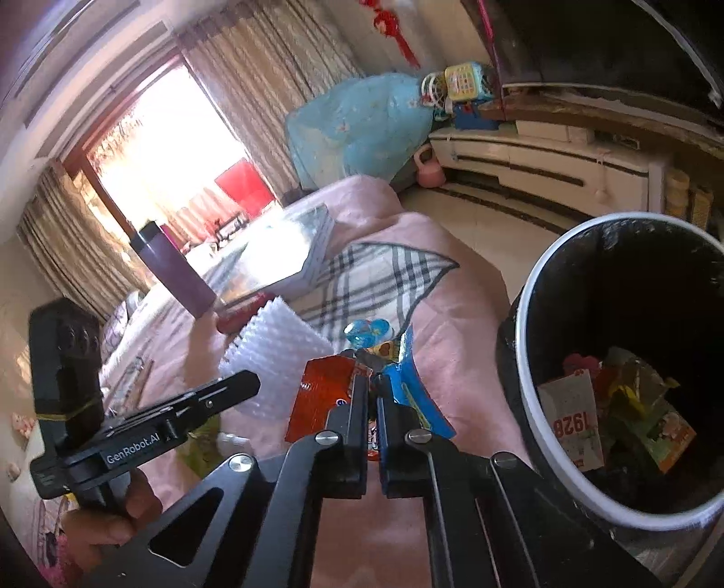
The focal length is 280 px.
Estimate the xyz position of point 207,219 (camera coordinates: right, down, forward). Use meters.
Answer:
(-1.544, -0.896, 2.315)

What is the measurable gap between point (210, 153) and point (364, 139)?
1539mm

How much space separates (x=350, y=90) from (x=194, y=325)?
1520 mm

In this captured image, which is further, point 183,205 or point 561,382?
point 183,205

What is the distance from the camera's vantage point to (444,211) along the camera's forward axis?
112.2 centimetres

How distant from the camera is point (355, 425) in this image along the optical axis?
0.085m

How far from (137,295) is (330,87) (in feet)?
6.764

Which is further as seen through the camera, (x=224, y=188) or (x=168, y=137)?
(x=224, y=188)

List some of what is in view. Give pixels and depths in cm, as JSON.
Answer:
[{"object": "bin", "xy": [534, 317], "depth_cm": 12.9}, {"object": "orange wrapper", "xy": [319, 396], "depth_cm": 13.3}]

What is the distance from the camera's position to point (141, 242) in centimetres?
30.6

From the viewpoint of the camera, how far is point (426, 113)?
3.562ft

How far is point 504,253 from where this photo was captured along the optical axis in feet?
2.666

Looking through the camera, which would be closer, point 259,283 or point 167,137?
point 259,283

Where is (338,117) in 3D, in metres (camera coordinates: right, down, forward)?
(-0.147, -1.047, 1.243)

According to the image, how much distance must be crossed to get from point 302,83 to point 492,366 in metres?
2.070

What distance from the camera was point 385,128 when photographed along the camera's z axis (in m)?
1.153

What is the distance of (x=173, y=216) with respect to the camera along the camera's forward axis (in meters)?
2.052

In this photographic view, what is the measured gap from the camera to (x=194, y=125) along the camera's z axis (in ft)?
5.205
